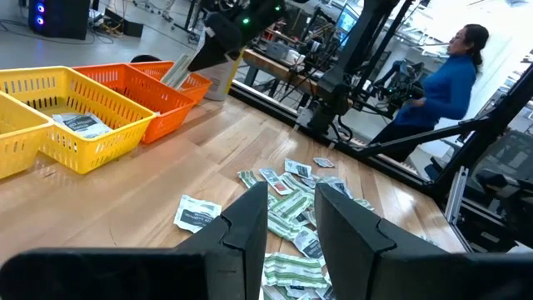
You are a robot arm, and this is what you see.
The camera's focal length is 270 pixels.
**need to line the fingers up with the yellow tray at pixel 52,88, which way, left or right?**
left

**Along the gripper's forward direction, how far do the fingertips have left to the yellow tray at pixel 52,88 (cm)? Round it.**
27 cm

